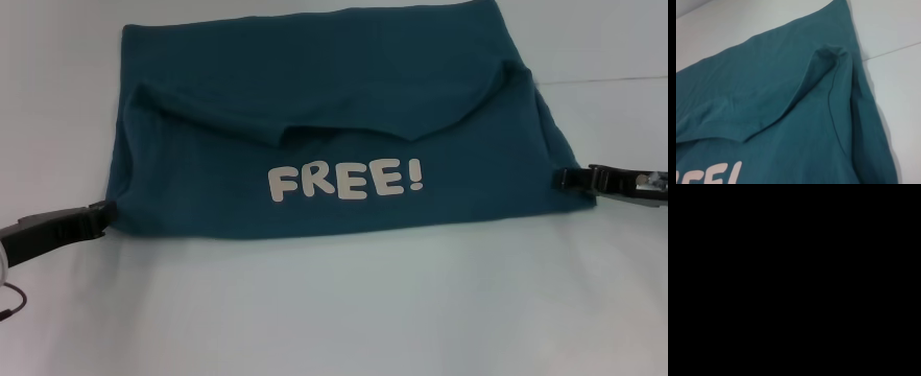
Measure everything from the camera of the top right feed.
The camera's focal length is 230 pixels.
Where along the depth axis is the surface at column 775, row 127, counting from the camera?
31.2 centimetres
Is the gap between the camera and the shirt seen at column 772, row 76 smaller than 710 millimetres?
yes
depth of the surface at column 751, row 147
30.9 centimetres
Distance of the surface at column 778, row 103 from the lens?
33.9 centimetres
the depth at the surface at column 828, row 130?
26.4 centimetres
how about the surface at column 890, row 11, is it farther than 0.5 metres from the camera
no
